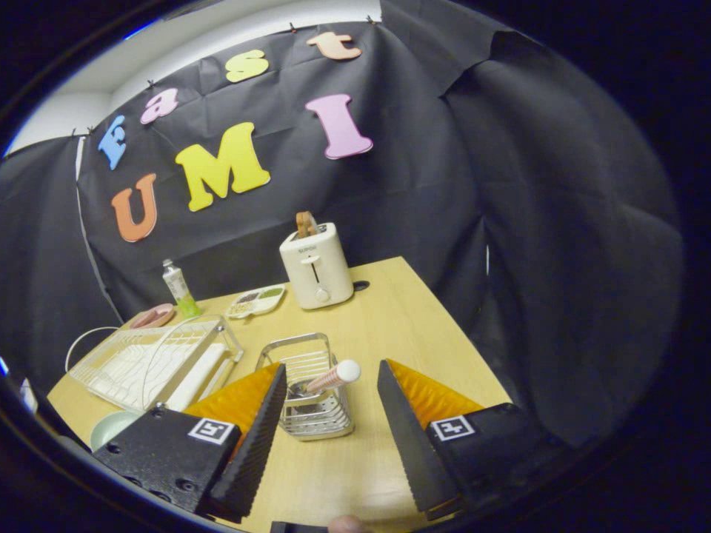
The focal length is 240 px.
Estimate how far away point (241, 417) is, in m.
0.08
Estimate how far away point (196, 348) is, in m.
0.28
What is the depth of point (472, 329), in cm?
86.2
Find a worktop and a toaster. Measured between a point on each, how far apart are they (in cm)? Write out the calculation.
Worktop: pixel (371, 311), depth ≈ 43.6 cm
Toaster: pixel (317, 264), depth ≈ 45.7 cm
Offset across the image ≈ 14.2 cm
Depth offset = 45.7 − 43.6 = 2.1 cm
Straight-line distance = √(offset across the image² + depth offset²) = √(14.2² + 2.1²) = 14.4 cm
